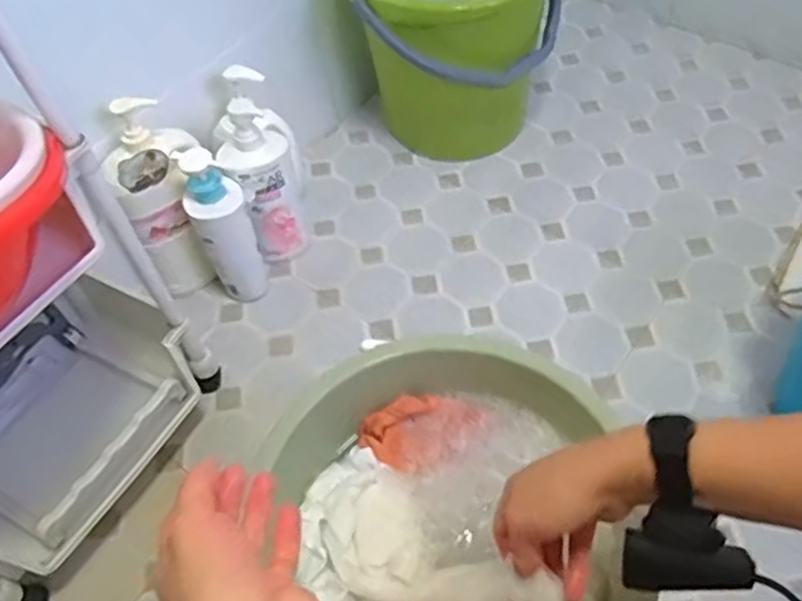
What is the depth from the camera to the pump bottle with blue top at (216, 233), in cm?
95.3
